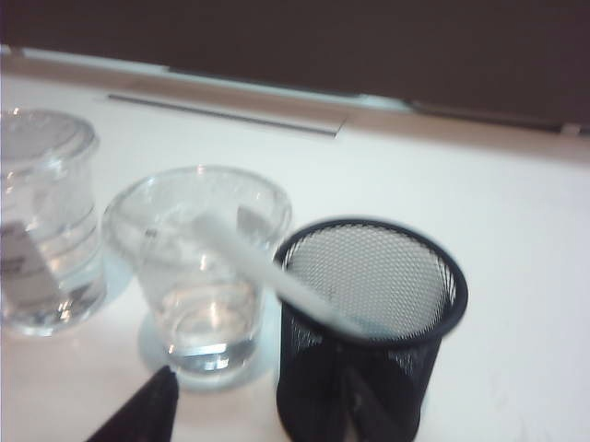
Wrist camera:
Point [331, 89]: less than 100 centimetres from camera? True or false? true
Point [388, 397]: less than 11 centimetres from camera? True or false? false
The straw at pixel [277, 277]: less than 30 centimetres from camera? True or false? true
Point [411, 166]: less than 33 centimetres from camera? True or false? false
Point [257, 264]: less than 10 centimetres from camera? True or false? false
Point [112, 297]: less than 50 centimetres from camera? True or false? true
